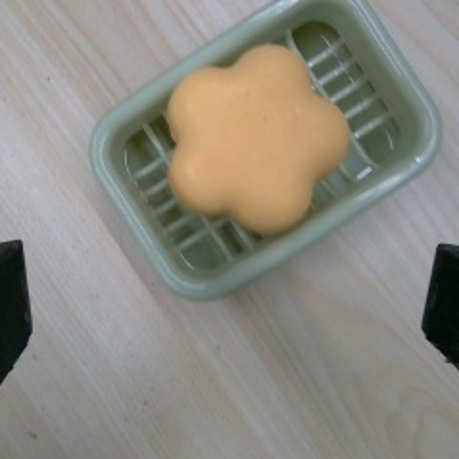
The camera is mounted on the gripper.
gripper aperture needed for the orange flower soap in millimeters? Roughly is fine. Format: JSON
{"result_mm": 58}
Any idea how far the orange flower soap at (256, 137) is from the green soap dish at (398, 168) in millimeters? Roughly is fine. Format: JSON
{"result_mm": 59}
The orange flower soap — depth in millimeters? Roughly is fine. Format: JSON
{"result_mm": 136}
